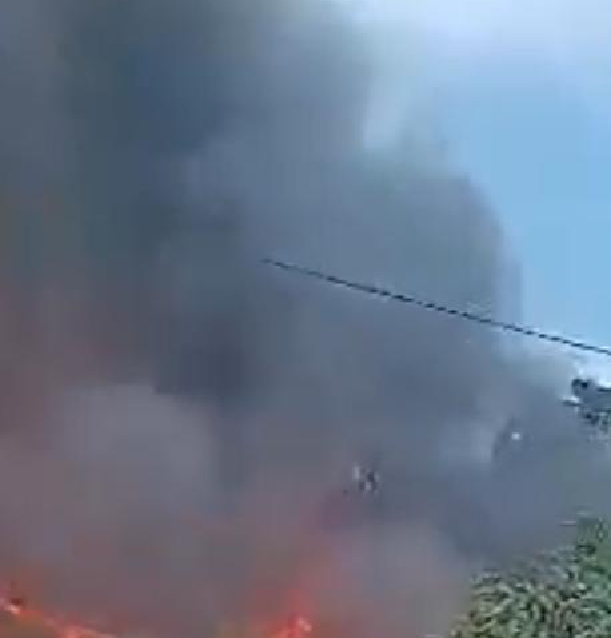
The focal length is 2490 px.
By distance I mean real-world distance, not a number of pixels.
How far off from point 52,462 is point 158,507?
106cm

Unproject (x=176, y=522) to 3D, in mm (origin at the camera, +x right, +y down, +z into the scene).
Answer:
(-1200, 1897, 23203)

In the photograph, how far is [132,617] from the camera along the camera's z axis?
22650mm

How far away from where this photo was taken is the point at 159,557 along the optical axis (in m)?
22.9

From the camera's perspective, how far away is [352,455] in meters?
24.9

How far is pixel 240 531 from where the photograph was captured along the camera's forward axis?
932 inches

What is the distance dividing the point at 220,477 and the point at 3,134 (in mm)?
4038

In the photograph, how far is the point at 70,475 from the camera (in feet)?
74.7

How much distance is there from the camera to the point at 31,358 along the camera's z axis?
22479 mm

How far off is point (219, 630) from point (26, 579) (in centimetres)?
213

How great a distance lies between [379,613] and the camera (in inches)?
928

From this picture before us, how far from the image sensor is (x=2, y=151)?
2207 cm

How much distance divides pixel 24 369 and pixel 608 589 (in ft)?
34.4

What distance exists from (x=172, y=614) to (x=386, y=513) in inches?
113

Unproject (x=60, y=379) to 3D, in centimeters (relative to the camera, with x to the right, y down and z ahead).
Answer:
(-222, 55, 2256)

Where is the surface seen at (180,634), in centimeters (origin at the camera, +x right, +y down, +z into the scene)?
(-114, 289, 2281)

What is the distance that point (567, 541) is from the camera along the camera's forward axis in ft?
46.7
